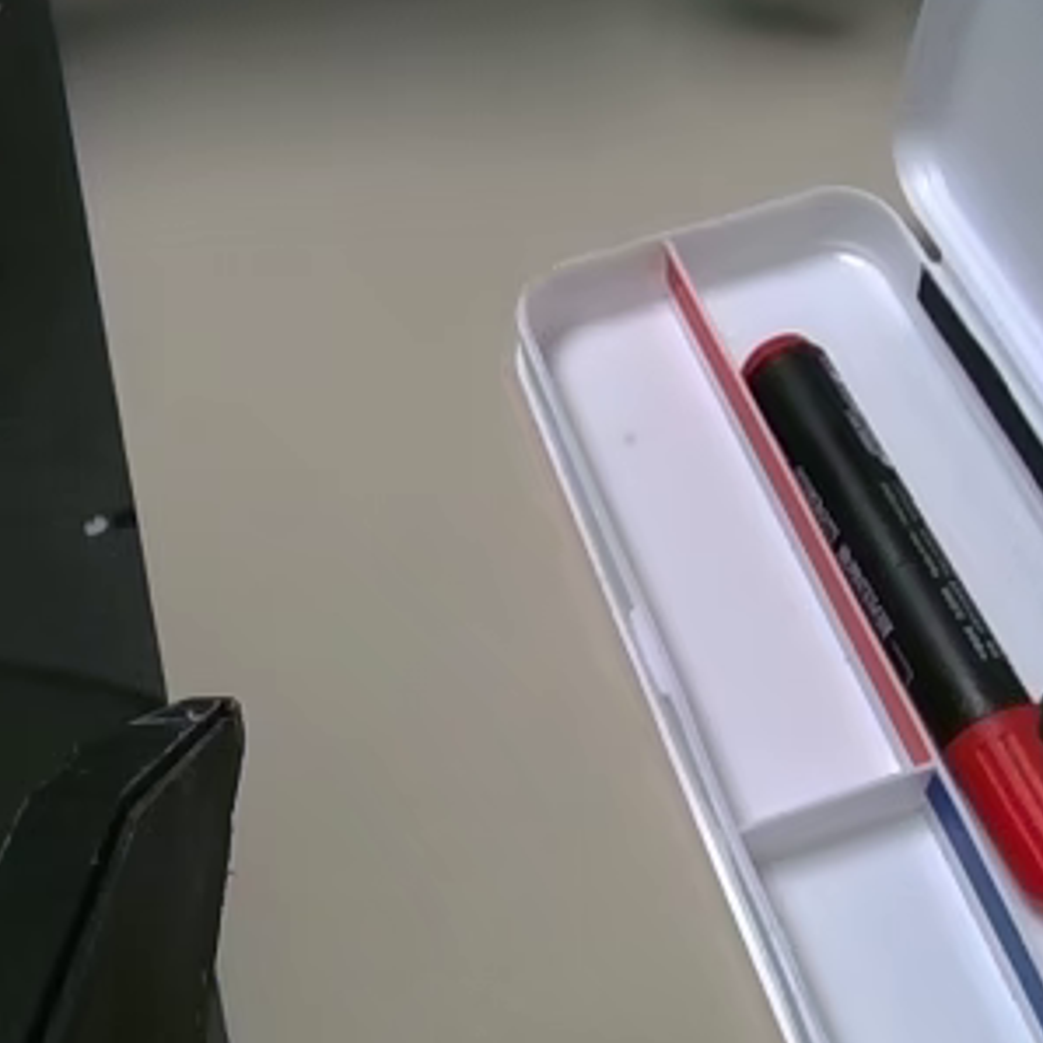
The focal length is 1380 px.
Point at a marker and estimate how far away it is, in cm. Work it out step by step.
Position in the image: (957, 677)
Edge pixels: (883, 642), (966, 598)
Apparent size = √((966 - 883)² + (642 - 598)²) = 94 px
Physical size ≈ 1.6 cm
Depth = focal length · physical size / apparent size = 1380 · 1.6 / 94 = 23.5 cm
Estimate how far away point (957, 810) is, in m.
0.230
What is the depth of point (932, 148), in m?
0.283
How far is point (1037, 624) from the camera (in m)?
0.249
